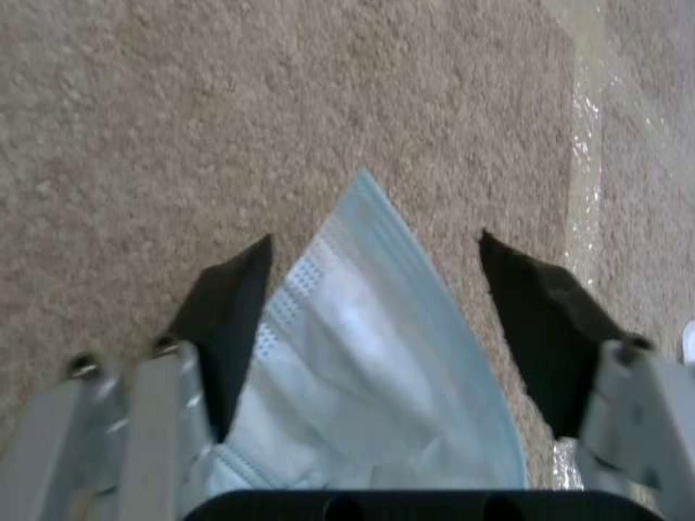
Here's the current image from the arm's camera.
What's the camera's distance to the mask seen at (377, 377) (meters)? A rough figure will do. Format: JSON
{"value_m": 0.14}

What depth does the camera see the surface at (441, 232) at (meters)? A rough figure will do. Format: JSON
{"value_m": 0.18}

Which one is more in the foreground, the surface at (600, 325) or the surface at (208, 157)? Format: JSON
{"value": "surface at (600, 325)"}

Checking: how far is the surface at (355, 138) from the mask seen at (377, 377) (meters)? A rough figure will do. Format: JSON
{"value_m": 0.08}

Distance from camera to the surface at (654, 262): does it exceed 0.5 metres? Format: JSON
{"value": false}

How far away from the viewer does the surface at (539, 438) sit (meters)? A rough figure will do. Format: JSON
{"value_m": 0.20}

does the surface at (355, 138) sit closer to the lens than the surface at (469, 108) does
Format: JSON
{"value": true}

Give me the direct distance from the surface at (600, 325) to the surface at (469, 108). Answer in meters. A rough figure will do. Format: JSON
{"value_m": 0.14}

